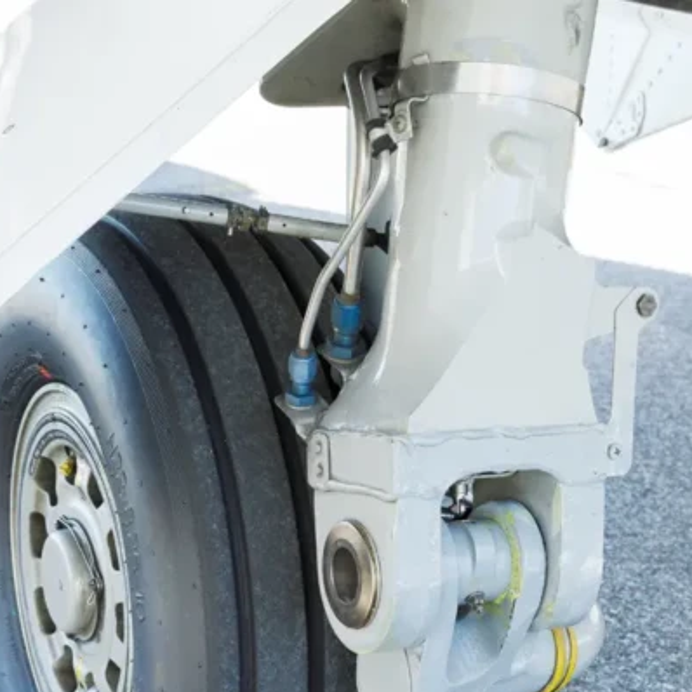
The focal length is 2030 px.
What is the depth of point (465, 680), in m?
1.45
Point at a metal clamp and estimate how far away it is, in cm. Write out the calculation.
Position in the image: (491, 82)
Edges: (399, 75), (581, 91)
Apparent span = sqrt((581 - 399)^2 + (91 - 75)^2) = 183 px
Real span ≈ 12.2 cm
Depth = focal length * real span / apparent span = 2030 * 12.2 / 183 = 135.3 cm
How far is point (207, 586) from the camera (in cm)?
145.8
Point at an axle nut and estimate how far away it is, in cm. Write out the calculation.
Position in the image: (350, 574)
Edges: (346, 519), (355, 628)
Apparent span = sqrt((355 - 346)^2 + (628 - 519)^2) = 109 px
Real span ≈ 7.7 cm
Depth = focal length * real span / apparent span = 2030 * 7.7 / 109 = 143.4 cm
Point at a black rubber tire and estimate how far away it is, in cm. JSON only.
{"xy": [195, 574], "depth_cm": 145.8}
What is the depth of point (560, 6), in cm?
133.0
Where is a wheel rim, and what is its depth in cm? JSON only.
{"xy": [72, 579], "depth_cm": 164.9}
